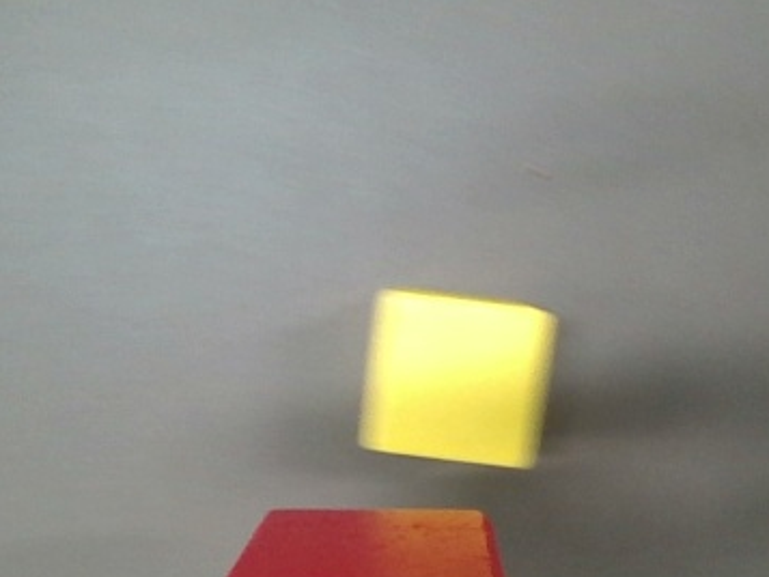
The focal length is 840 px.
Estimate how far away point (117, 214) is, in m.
0.291
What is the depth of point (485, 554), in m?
0.162
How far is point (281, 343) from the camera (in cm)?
29.9
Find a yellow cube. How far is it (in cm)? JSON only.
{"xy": [459, 367], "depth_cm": 25.8}
